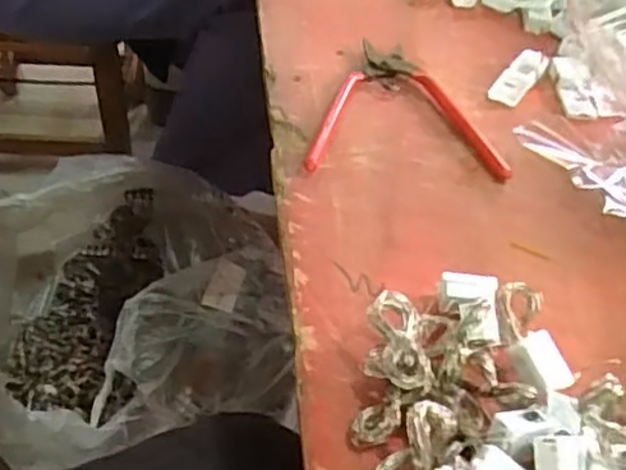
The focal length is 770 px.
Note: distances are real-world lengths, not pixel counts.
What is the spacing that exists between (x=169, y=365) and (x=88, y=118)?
2.616 ft

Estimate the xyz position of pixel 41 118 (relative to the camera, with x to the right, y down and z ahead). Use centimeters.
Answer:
(-51.3, -22.1, 141.2)

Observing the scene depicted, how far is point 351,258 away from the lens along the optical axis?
42.3 cm

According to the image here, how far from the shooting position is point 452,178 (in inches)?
18.81

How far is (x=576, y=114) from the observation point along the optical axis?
0.53 meters

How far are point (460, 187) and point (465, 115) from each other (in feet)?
0.23

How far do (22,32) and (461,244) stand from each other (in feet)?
2.69

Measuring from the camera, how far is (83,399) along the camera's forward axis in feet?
2.61

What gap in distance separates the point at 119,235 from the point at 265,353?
1.019 ft

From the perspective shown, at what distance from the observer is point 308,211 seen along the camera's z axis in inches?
17.58

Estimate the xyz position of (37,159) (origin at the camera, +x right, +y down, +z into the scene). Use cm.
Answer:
(-45.2, -12.5, 122.5)

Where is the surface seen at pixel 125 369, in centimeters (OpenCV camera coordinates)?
(-17.4, 12.5, 69.7)

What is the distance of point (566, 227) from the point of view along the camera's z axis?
17.81 inches

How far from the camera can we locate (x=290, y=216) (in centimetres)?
44.4

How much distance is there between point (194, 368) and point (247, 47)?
423 millimetres

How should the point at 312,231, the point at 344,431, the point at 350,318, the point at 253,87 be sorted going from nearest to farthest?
the point at 344,431 < the point at 350,318 < the point at 312,231 < the point at 253,87

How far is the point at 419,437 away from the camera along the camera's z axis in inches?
12.87

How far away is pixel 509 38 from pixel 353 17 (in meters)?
0.12

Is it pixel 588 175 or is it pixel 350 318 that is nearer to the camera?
pixel 350 318

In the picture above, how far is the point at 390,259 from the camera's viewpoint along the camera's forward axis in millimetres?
427

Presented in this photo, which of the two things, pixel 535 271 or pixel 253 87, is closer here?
pixel 535 271

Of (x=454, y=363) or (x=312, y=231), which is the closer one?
(x=454, y=363)

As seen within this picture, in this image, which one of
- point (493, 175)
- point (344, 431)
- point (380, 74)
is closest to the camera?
point (344, 431)
